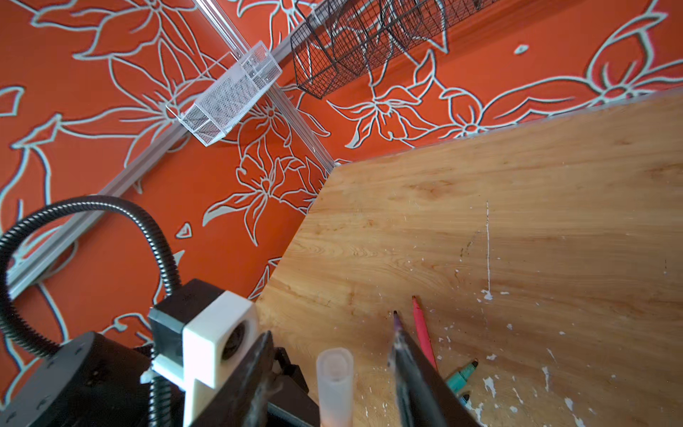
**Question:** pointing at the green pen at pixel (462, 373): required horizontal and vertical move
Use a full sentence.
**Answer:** In the wrist camera view, aligning the jaws with the green pen at pixel (462, 373) takes a move of 16.6 cm to the right and 22.8 cm down.

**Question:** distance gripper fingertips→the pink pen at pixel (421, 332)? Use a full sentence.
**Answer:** The distance separating the pink pen at pixel (421, 332) from the fingertips is 32.7 cm.

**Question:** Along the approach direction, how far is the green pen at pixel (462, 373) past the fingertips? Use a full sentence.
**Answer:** The along-axis distance from the fingertips to the green pen at pixel (462, 373) works out to 11.9 cm.

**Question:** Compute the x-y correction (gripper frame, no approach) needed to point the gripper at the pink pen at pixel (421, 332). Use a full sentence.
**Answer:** It's 13.6 cm to the right and 23.6 cm down in the gripper's frame.

